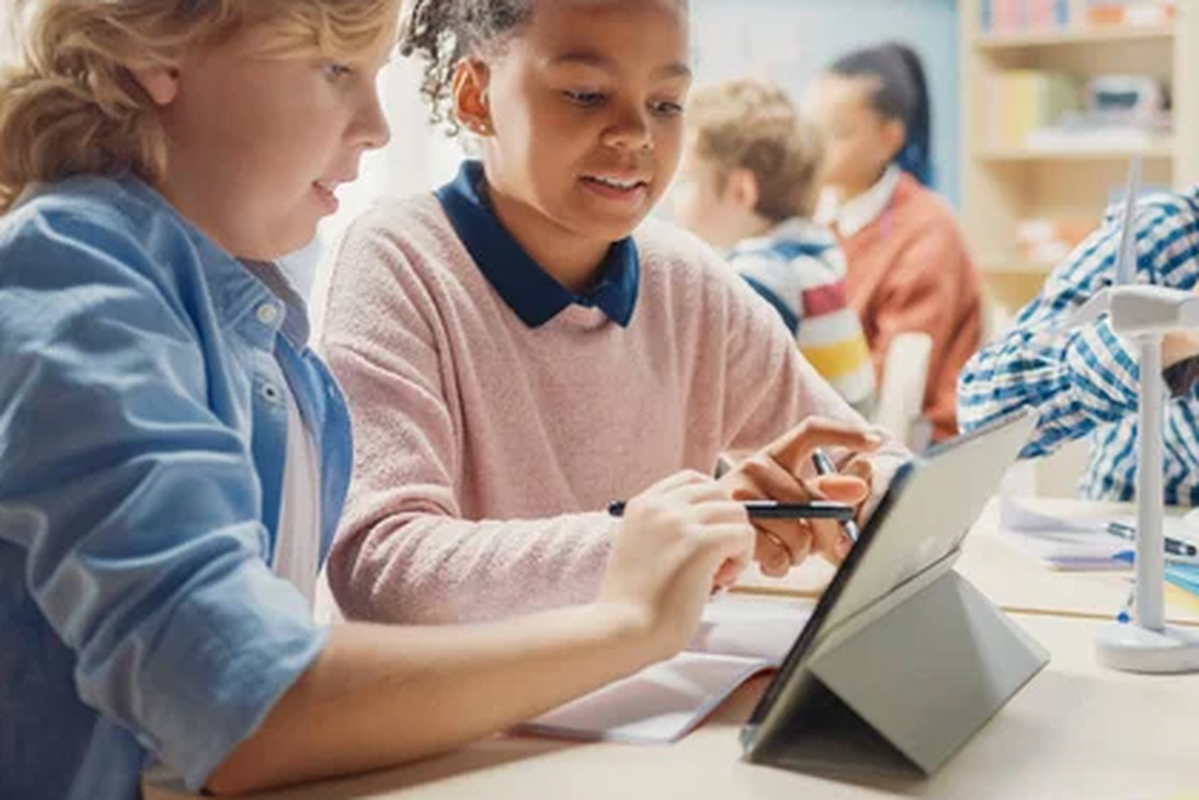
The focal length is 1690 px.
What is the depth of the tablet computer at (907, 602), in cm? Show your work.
Endpoints: (1031, 413), (814, 773)
Real span: about 23.6 cm
Span in the image = sqrt((1031 - 814)^2 + (773 - 413)^2) = 420 px
Depth = focal length * real span / span in the image = 1690 * 23.6 / 420 = 95.0 cm
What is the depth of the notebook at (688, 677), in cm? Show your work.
Endpoints: (521, 729), (809, 610)
Real span: about 19.8 cm
Span in the image = sqrt((809 - 521)^2 + (729 - 610)^2) = 312 px
Depth = focal length * real span / span in the image = 1690 * 19.8 / 312 = 107.2 cm
